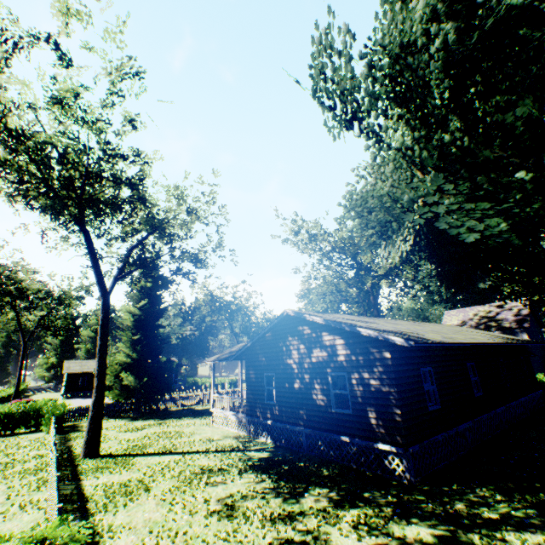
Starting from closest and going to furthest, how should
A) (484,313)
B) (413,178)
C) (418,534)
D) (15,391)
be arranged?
1. (418,534)
2. (413,178)
3. (15,391)
4. (484,313)

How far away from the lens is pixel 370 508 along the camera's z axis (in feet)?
25.3

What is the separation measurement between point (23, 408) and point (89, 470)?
15390 mm

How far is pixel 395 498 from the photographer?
26.9 ft

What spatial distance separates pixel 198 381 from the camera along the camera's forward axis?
208ft

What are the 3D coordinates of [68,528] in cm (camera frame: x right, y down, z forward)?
(-312, 392, 417)

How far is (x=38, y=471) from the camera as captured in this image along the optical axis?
1223 centimetres

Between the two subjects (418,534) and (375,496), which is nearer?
(418,534)

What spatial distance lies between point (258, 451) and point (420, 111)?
1634cm

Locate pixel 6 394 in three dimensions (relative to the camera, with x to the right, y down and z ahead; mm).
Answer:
(-36316, 16676, 37188)

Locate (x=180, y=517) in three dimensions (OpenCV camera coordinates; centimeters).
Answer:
(-265, 702, 781)

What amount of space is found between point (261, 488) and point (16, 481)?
10.3 meters

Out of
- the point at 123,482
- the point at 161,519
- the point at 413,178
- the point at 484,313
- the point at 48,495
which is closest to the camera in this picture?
the point at 161,519

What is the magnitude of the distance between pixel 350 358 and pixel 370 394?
156 centimetres

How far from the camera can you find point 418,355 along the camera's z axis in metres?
11.4

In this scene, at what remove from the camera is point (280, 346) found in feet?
50.0

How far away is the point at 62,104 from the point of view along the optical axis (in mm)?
13320

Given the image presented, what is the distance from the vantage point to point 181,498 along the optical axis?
29.3 feet

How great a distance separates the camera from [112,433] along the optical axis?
63.0 feet

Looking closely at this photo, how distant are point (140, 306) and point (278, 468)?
2257 centimetres

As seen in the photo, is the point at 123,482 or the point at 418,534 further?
the point at 123,482

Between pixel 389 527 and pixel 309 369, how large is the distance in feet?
22.1

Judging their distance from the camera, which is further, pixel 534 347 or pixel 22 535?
pixel 534 347
